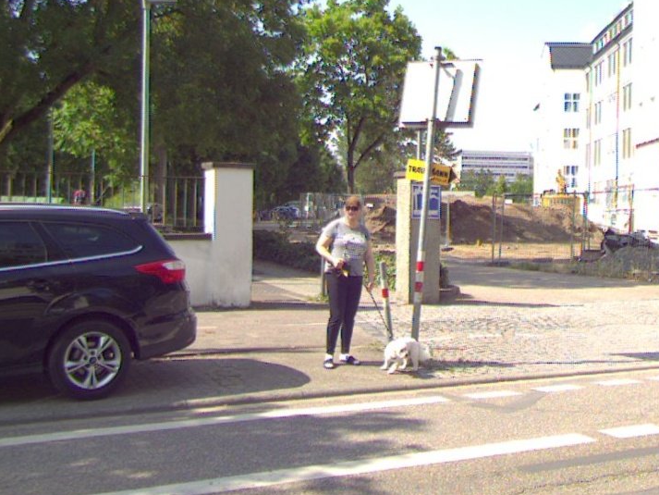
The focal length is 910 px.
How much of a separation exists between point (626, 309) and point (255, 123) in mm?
10439

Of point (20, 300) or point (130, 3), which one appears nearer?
point (20, 300)

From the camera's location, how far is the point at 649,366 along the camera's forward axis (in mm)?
8915

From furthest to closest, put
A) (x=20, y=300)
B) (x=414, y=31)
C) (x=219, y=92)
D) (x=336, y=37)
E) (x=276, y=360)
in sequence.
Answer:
(x=414, y=31) > (x=336, y=37) > (x=219, y=92) > (x=276, y=360) > (x=20, y=300)

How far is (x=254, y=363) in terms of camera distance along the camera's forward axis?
8844 mm

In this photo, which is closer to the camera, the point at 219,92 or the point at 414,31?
the point at 219,92

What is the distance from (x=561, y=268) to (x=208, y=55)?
918 cm

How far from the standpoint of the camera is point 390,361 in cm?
891

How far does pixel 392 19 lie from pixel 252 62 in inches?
1006

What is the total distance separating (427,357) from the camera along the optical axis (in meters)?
9.22

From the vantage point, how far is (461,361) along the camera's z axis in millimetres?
9030

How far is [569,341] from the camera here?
1043cm

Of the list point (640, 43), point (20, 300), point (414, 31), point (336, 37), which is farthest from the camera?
point (640, 43)

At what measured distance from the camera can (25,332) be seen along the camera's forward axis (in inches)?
289

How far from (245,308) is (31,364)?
4874 mm

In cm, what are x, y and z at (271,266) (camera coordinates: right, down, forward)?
(-112, 34, 1839)

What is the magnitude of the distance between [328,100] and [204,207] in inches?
1216

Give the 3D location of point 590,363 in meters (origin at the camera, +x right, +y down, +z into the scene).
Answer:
(2.71, 1.16, 9.27)

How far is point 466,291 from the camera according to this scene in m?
14.6

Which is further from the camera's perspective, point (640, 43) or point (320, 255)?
point (640, 43)

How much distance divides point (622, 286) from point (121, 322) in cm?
1090

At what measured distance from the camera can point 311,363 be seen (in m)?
8.95

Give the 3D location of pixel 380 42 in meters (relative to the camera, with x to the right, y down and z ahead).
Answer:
(2.50, -9.50, 43.48)
